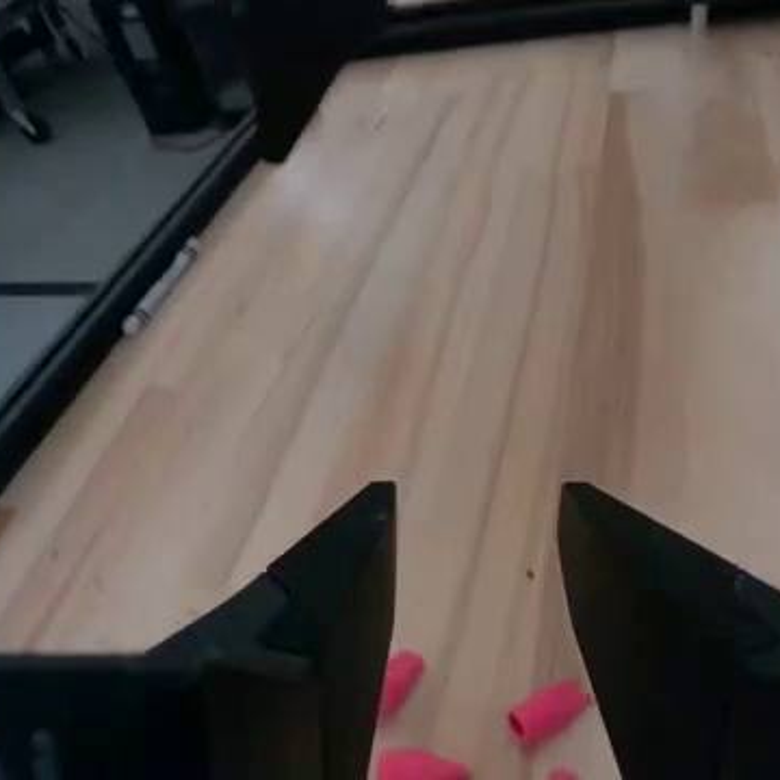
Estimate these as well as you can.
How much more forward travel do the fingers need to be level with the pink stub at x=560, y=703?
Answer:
6.3cm.
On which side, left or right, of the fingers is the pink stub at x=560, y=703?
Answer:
Right.
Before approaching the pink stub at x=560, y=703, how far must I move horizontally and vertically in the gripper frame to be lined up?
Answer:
Right by 2.8cm; down by 9.6cm.
